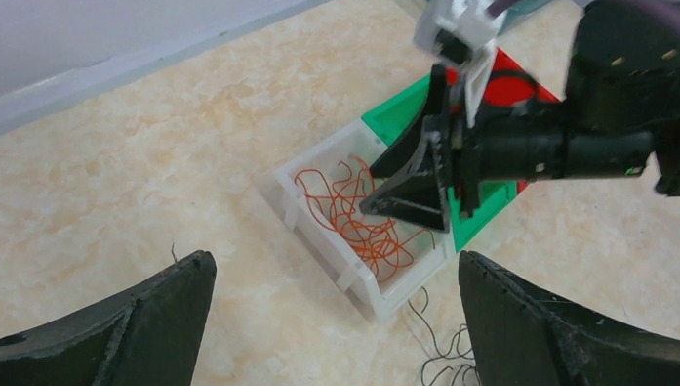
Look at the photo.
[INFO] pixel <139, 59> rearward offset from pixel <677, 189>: 28.0 centimeters
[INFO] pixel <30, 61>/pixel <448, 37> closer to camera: Pixel <448, 37>
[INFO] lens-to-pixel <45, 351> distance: 6.4 centimeters
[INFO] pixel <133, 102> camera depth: 51.5 centimeters
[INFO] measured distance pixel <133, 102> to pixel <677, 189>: 54.1 centimeters
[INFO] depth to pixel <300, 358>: 41.7 centimeters
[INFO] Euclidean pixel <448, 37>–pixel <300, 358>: 32.2 centimeters
